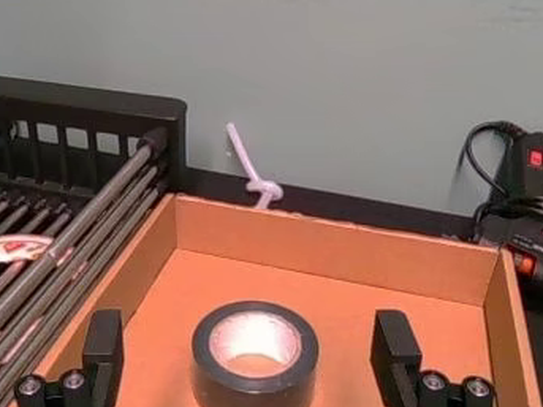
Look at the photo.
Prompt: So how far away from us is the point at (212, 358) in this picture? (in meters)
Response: about 0.290m

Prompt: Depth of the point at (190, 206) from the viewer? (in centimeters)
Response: about 38.7cm

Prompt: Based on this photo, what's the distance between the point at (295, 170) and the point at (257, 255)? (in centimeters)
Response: about 11.4cm

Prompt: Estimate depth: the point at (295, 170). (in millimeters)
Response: about 487mm

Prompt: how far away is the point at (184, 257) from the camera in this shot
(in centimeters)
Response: about 39.8cm

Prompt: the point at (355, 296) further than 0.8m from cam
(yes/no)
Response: no

